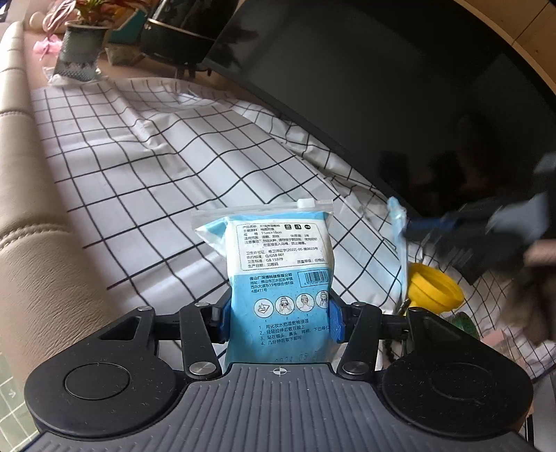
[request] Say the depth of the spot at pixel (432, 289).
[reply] 273 millimeters
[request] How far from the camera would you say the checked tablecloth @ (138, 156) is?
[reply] 281 millimeters
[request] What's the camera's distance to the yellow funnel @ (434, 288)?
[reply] 272 millimeters
